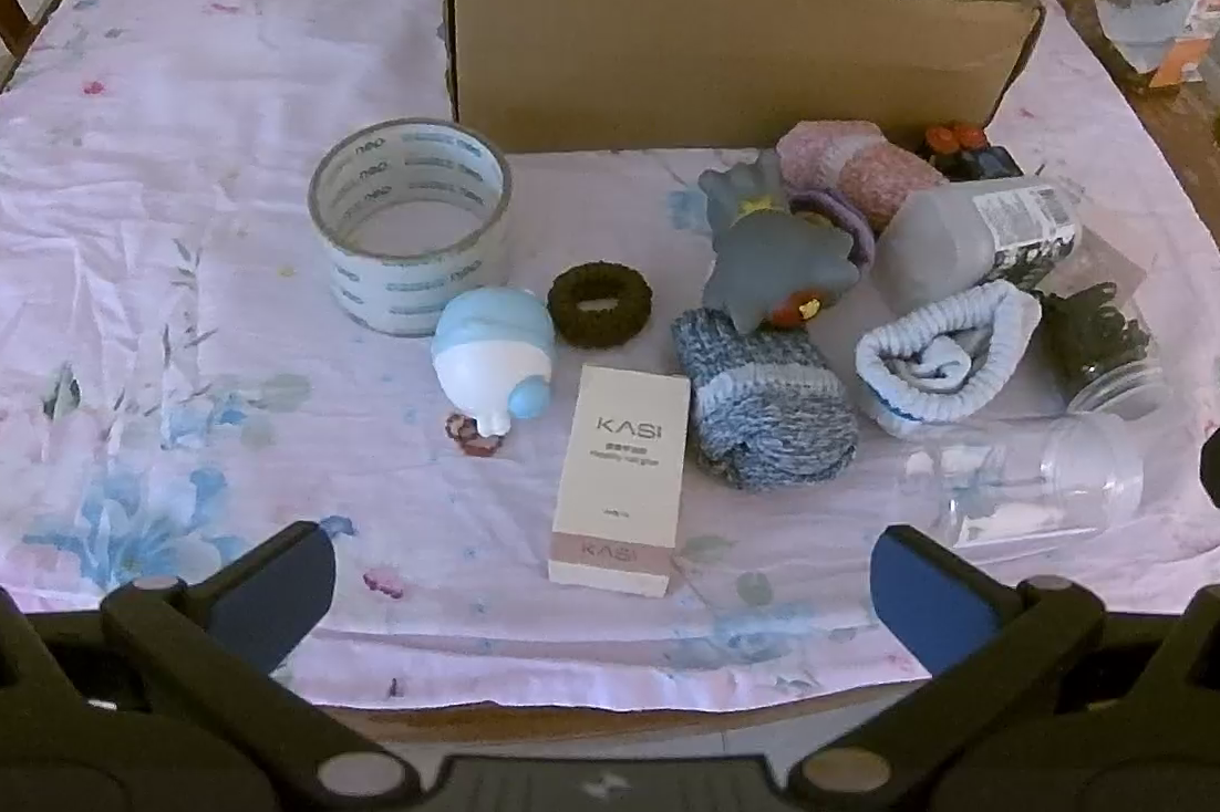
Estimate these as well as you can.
<question>If this photo were flipped left-to-right, would the grey sock roll @ [769, 418] be to the right or left of the tape roll @ [394, 163]?</question>
<answer>left</answer>
<question>On the horizontal interval spanning the centers of the tape roll @ [394, 163] and the grey sock roll @ [769, 418], which end, left or right, is the tape roll @ [394, 163] at?</question>
<answer>left</answer>
<question>In top-left-origin pixel coordinates, is the y of the grey sock roll @ [769, 418] minus the y of the tape roll @ [394, 163] negative or positive?</question>
<answer>positive</answer>
